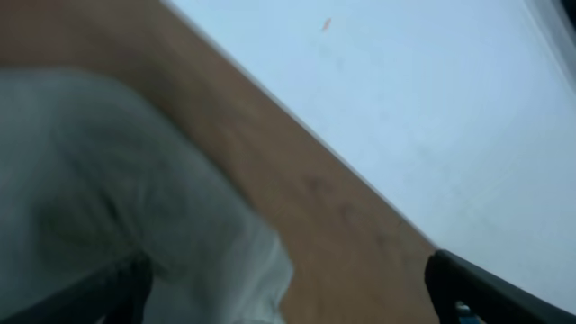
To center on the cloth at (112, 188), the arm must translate left.
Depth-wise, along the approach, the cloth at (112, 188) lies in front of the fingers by 0.210m.
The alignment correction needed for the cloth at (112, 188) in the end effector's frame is 0.200m to the left and 0.098m down.
